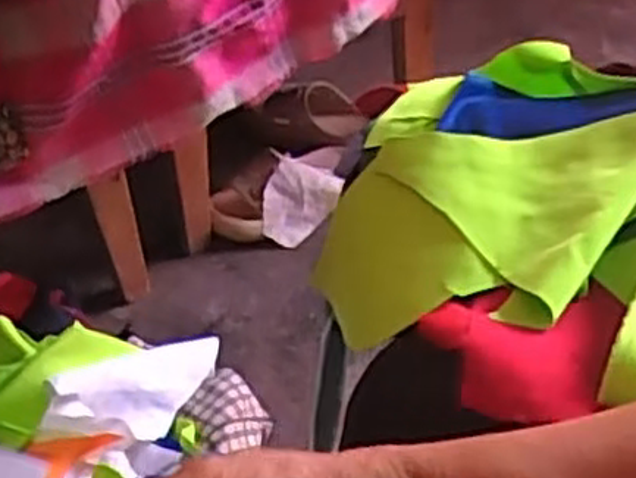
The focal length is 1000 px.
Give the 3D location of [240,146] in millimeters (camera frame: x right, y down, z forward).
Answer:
(-117, -139, 1493)

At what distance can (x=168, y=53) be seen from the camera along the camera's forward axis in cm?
93.9

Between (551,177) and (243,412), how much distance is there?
1.751ft

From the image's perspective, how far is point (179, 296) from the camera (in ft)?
4.091

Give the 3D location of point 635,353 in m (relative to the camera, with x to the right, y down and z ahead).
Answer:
(0.150, 0.054, 0.478)

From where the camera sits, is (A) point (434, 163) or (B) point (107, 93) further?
(B) point (107, 93)

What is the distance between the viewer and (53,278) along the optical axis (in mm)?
1334

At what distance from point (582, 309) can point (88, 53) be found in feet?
1.808

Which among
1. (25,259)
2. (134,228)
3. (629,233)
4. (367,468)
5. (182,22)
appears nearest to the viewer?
(367,468)

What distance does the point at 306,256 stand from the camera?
1310 mm

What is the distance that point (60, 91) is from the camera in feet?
3.042

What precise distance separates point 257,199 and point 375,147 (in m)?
0.689

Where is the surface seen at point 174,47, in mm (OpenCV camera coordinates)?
(-137, -181, 938)

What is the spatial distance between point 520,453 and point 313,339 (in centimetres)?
79.0

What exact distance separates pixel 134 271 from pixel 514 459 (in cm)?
88.6

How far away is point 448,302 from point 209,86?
509 millimetres

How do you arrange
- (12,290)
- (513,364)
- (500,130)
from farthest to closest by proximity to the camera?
(12,290) > (500,130) > (513,364)

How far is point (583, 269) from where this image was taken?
0.531 meters

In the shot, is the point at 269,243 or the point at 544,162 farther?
the point at 269,243

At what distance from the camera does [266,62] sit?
1.012 meters

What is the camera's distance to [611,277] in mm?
576

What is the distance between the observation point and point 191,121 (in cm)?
100.6

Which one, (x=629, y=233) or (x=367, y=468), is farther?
(x=629, y=233)
